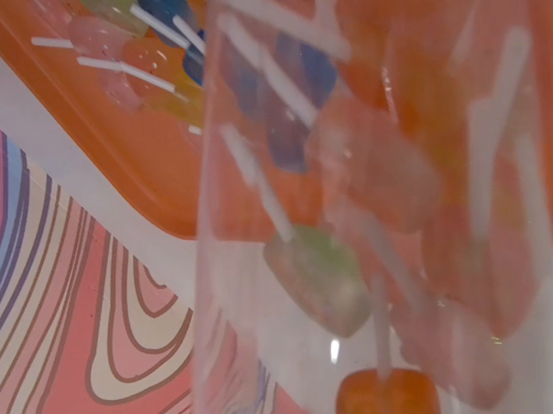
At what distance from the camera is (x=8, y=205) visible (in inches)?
16.91

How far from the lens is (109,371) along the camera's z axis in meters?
0.44

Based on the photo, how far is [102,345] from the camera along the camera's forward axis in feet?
1.44

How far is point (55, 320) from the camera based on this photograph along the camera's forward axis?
427mm

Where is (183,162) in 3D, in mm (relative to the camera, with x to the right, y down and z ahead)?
(-45, -20, 241)

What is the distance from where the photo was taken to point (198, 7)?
6.08 inches

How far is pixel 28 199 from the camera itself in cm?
43.7

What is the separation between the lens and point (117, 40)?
7.73 inches

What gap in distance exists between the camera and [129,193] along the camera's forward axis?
292mm

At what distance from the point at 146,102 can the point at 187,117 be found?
23mm

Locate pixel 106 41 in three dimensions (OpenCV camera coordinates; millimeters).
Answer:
(-66, -61, 203)
